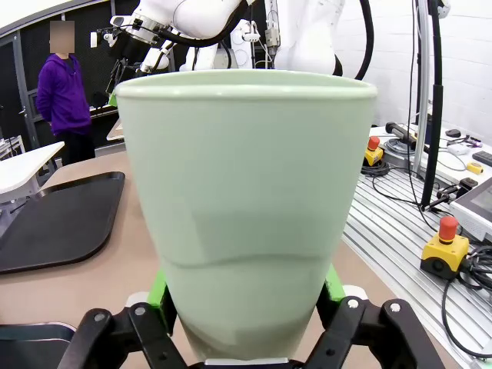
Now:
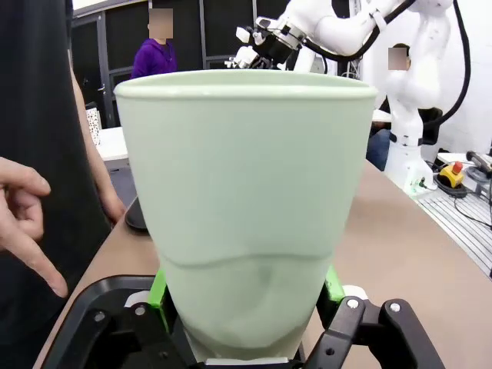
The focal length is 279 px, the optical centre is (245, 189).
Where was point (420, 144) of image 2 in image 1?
hidden
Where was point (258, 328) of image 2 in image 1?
moved
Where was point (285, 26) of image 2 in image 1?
[136, 20]
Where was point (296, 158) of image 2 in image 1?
moved
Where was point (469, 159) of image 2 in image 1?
[389, 131]
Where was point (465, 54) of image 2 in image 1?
[365, 15]
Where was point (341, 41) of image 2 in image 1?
[201, 24]
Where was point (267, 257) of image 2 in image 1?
moved
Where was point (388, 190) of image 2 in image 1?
hidden
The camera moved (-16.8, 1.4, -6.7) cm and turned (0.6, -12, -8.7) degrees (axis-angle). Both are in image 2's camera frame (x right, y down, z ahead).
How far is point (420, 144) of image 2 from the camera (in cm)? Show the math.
In image 1: hidden, so can't triangulate
Depth by eye: about 76.0 cm
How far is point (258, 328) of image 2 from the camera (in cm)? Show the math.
In image 1: it moved, so can't triangulate
Depth by eye: about 9.6 cm
